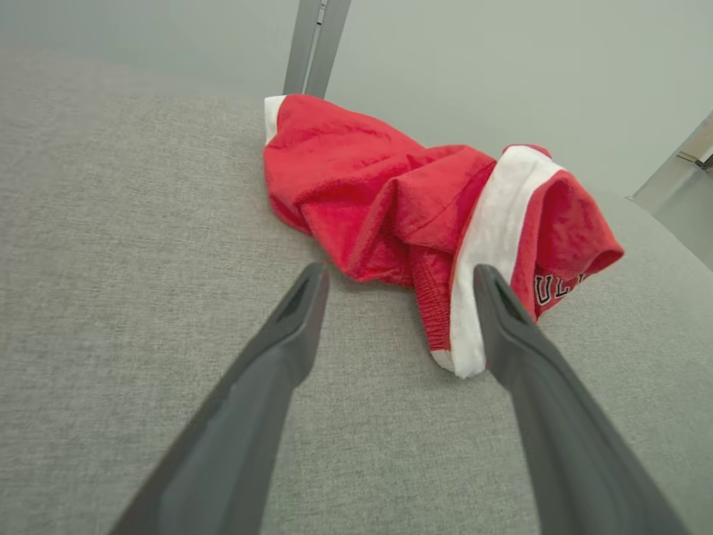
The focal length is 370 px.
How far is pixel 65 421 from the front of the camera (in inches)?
5.72

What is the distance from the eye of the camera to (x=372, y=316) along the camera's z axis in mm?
218

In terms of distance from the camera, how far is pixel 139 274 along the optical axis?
7.53 inches

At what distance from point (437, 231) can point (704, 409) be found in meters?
0.288

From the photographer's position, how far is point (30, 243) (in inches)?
7.26

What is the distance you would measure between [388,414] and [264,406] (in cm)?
13.0

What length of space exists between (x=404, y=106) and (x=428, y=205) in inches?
23.86

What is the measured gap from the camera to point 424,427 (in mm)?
186

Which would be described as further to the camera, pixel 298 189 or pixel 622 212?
pixel 622 212

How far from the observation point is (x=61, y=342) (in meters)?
0.161

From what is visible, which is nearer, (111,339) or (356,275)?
(111,339)

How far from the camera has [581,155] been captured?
0.868 metres

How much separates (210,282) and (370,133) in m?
0.146

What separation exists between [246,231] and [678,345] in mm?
387

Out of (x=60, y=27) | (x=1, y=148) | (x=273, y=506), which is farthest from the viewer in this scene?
(x=60, y=27)

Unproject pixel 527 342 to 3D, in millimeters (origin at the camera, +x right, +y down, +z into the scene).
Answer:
(36, 16, 75)

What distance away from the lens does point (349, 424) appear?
0.578ft

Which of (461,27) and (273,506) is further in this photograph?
(461,27)

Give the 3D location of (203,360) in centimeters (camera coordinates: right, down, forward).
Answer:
(-7.0, 4.3, 17.4)

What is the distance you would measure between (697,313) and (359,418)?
417 mm

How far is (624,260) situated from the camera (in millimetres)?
383

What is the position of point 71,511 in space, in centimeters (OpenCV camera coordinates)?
(-9.9, 8.5, 13.1)

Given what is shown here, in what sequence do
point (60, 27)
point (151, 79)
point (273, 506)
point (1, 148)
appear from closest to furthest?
point (273, 506), point (1, 148), point (151, 79), point (60, 27)
